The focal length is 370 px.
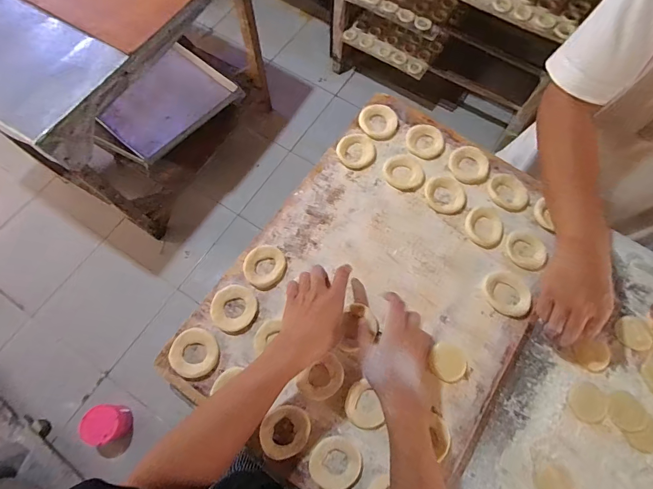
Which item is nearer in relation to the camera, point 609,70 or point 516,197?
point 609,70

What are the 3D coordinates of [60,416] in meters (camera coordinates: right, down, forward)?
(-0.987, 0.641, 1.376)

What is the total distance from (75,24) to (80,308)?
105.8 cm

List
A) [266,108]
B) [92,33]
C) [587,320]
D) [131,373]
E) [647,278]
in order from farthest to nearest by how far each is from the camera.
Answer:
1. [266,108]
2. [131,373]
3. [92,33]
4. [647,278]
5. [587,320]

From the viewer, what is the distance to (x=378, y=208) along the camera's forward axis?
0.629 metres

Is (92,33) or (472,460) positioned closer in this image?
(472,460)

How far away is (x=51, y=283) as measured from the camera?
155.1 cm

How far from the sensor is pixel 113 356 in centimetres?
146.6

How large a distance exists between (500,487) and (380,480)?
0.562 feet

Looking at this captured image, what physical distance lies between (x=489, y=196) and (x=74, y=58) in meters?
1.109

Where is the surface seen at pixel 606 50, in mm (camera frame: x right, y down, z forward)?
(380, -264, 502)

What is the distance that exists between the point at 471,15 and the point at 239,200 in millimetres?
1287

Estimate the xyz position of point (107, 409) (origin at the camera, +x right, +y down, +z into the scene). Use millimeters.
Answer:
(-754, 570, 1276)

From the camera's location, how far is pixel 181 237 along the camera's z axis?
5.438ft

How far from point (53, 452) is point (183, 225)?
0.936m

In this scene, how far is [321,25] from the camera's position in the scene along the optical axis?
2078mm

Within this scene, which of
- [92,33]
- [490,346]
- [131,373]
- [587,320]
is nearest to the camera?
[587,320]

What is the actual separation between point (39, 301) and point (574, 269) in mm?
1837

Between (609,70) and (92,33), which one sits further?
(92,33)

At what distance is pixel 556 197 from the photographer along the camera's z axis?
544 millimetres

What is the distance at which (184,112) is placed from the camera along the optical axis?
61.57 inches

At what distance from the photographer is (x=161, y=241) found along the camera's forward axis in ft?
5.345

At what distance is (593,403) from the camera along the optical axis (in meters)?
0.541
